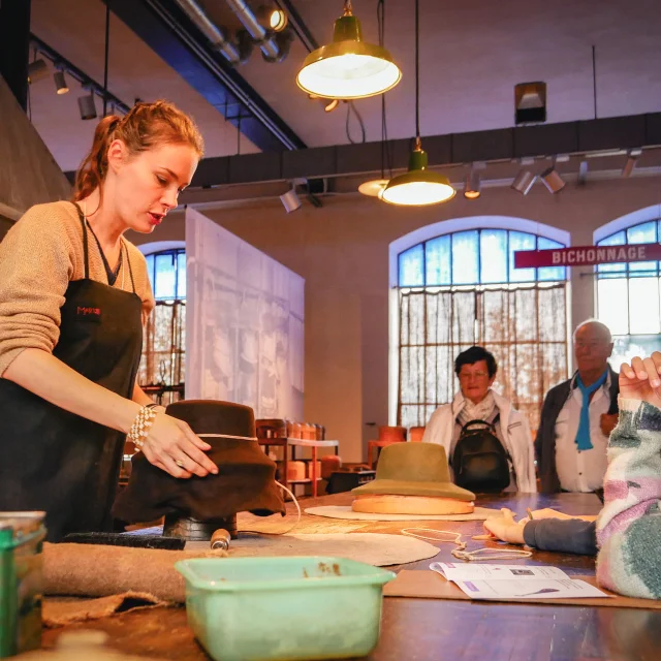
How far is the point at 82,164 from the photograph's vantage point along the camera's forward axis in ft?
6.43

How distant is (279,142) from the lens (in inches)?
393

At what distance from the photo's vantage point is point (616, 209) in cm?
1080

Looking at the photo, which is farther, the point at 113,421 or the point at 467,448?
the point at 467,448

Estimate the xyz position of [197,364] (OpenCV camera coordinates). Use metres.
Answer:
(-1.38, 0.35, 8.20)

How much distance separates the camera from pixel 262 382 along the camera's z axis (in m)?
10.3

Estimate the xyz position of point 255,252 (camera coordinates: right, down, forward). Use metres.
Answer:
(-0.96, -1.00, 10.12)

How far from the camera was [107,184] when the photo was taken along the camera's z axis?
1.88 meters

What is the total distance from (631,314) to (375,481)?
9429 millimetres

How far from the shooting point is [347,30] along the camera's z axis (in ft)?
11.7

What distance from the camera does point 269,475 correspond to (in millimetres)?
1513

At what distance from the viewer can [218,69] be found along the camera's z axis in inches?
309

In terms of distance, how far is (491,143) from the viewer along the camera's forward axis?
909 centimetres

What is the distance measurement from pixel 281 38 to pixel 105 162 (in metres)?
5.51

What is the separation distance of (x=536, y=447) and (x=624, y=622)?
4.43 m

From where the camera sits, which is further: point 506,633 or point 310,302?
point 310,302

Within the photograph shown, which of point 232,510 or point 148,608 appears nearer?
point 148,608

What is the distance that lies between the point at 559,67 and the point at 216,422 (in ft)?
25.2

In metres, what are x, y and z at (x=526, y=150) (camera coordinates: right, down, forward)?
(2.23, -2.05, 8.96)

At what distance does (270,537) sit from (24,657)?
89 cm

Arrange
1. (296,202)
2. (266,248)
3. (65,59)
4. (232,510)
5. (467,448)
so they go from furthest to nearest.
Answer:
1. (266,248)
2. (296,202)
3. (65,59)
4. (467,448)
5. (232,510)

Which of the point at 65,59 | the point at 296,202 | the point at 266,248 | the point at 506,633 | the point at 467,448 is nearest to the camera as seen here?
the point at 506,633

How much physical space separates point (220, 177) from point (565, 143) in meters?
4.14
